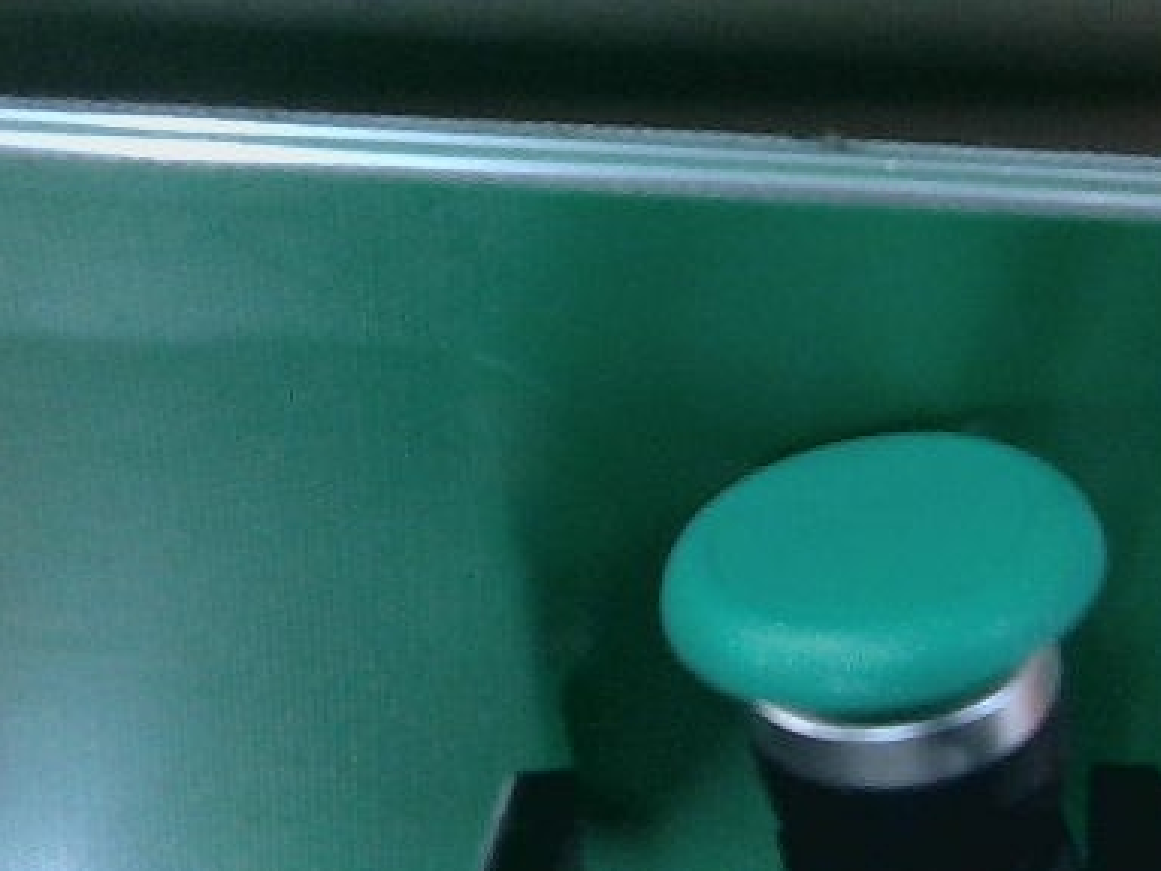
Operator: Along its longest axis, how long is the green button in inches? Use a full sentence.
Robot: A ruler laid along the green button would read about 1.6 in.
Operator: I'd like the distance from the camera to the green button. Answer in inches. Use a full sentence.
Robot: The scene depth at the green button is 5.1 in.
